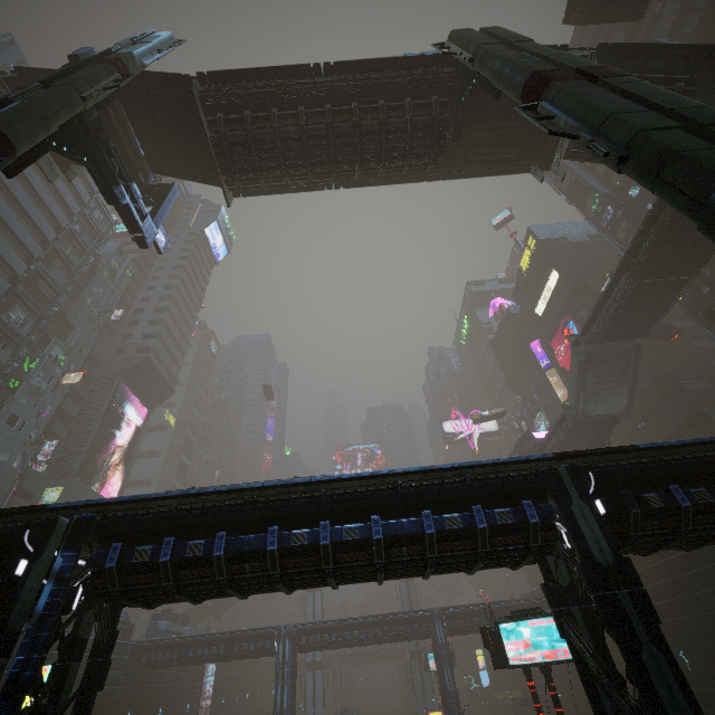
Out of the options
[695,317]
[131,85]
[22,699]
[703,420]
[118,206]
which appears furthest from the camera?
[703,420]

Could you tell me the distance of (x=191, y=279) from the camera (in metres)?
69.4

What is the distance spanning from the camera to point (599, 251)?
49.2m

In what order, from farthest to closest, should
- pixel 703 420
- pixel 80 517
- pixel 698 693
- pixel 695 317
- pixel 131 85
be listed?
pixel 703 420
pixel 695 317
pixel 698 693
pixel 131 85
pixel 80 517

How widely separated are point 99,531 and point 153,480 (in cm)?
7206

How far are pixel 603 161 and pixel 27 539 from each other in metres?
16.2

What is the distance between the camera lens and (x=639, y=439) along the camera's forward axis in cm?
3694

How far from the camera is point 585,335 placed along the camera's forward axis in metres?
28.7

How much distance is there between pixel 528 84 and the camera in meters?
9.08

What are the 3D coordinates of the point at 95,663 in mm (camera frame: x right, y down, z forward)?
(-7065, 8240, 9641)

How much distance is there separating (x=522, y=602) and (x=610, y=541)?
1339 inches

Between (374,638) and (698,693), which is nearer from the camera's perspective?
(698,693)

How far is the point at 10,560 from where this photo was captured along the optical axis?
9156mm

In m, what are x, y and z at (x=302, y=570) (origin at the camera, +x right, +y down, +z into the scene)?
(-1.43, 5.49, 9.22)

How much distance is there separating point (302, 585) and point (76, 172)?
30.1 metres

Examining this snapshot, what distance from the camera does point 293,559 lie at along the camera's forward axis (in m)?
9.09

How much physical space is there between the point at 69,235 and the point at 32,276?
886cm

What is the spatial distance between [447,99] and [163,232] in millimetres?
16733

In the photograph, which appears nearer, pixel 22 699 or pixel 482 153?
pixel 22 699

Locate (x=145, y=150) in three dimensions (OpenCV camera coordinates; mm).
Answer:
(-12510, -12246, 21125)

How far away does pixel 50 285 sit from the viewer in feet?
128

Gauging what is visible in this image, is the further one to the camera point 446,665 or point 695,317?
point 446,665

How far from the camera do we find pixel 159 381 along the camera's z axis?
55.2m
